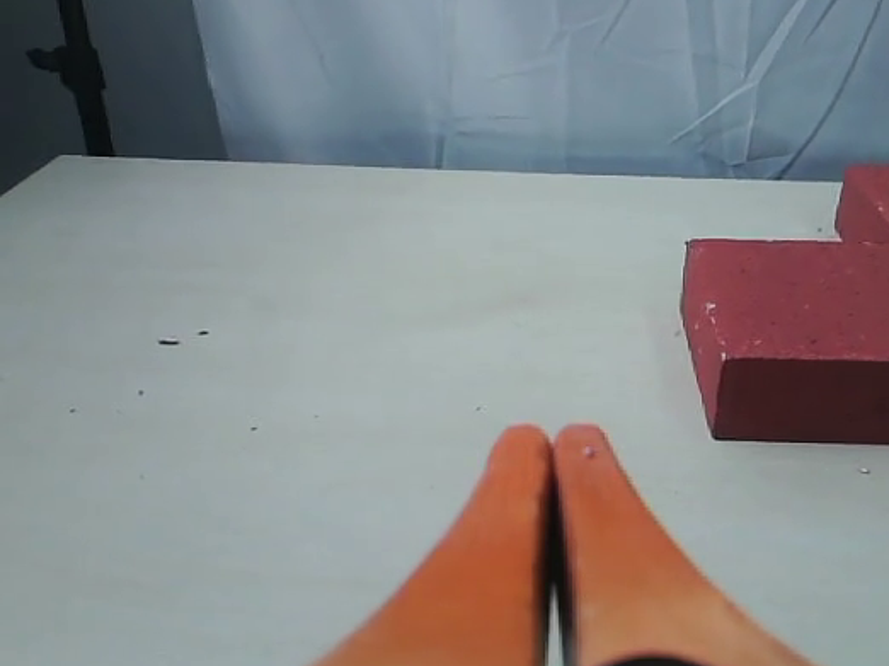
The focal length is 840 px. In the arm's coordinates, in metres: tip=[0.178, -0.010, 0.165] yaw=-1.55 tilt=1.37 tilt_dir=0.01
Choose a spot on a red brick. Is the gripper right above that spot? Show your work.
Red brick: pixel (886, 333)
Going straight down, the gripper lands: below the image
Error right in the image ≈ 0.173 m
Error up in the image ≈ 0.241 m
Image right, in the arm's axes = (cos(yaw), sin(yaw)) = (cos(-1.55), sin(-1.55)) = (0.021, -1.000)
Image up, in the arm's axes = (-sin(yaw), cos(yaw)) = (1.000, 0.021)
Move = error right × image right + error up × image up = 0.173 × (0.021, -1.000) + 0.241 × (1.000, 0.021) = (0.245, -0.168) m
New position = tip + move = (0.178, -0.010) + (0.245, -0.168) = (0.423, -0.178) m
Length of the move = √(0.245² + (-0.168)²) = 0.297 m
Lined up (within 0.02 m)? 0.297 ≥ 0.02, so no
